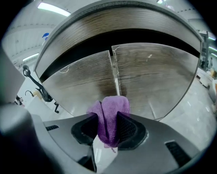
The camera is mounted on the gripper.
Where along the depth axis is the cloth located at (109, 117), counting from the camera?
8.1 centimetres.
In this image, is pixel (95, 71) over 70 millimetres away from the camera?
Yes.
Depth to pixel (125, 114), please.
7.3 centimetres.
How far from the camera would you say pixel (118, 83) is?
12.2 centimetres.
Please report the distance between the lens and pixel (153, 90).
12.3 centimetres.
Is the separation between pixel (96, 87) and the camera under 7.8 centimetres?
No.
